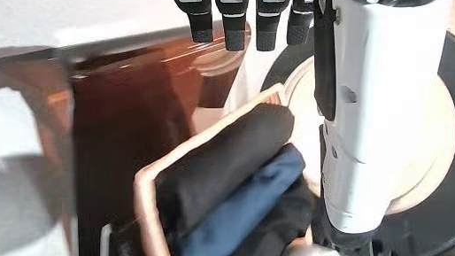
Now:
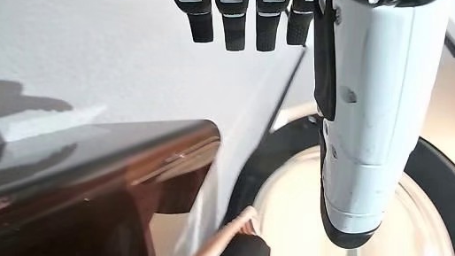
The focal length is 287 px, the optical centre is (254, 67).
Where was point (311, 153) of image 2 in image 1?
hidden
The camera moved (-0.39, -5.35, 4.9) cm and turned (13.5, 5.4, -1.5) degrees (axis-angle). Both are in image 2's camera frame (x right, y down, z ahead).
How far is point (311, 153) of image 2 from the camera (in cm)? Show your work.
In image 1: hidden, so can't triangulate
Estimated depth ≈ 53.4 cm
